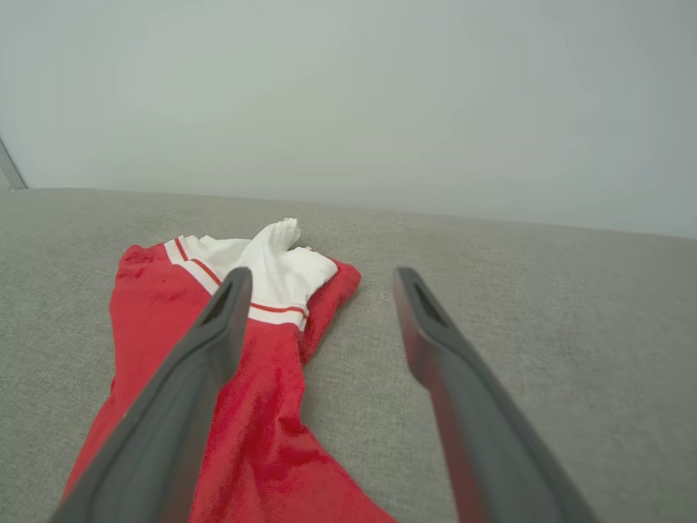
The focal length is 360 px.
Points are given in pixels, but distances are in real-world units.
Measure the spot at pixel (171, 399) to the spot at pixel (503, 425), straight line. A rough figure will do.
=> 6cm.
The spot at pixel (290, 58) is how far from the camera? A rough figure will do.
=> 53cm.
Is the camera closer to the spot at pixel (468, 65) than to the spot at pixel (383, 418)?
=> Nope.
Quick one: depth of the spot at pixel (56, 139)? A rough figure will do.
=> 71cm.
